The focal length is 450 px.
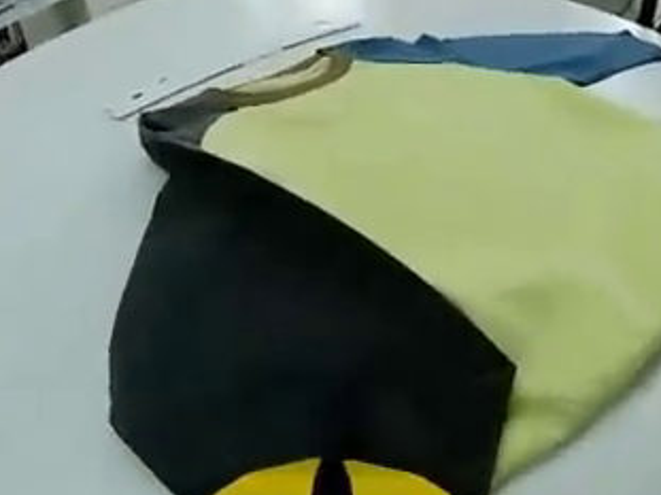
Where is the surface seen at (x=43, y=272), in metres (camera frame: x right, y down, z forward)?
(-0.158, 0.012, 0.211)

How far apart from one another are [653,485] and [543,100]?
0.269 meters

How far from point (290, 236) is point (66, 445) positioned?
0.123 metres

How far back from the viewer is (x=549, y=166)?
230 mm

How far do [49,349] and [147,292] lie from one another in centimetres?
6.0

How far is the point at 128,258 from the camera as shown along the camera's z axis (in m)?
0.213

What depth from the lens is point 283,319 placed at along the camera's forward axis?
0.152 m

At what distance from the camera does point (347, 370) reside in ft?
0.447

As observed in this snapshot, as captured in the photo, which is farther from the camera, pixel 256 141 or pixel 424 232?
pixel 256 141

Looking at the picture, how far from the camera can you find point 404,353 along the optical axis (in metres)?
0.139

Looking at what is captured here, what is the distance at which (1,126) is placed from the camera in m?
0.390

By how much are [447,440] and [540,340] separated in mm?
51

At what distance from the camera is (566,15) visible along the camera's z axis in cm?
53.2

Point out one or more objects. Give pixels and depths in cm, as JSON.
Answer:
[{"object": "black sleeve", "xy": [283, 347], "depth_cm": 14.4}, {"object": "thin white strip", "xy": [222, 73], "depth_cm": 38.3}, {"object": "long-sleeved shirt", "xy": [475, 198], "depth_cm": 21.3}]

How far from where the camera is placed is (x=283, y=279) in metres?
0.163

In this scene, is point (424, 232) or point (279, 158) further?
point (279, 158)

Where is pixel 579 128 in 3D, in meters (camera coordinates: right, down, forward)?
(0.165, -0.081, 0.259)

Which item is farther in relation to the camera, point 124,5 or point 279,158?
point 124,5
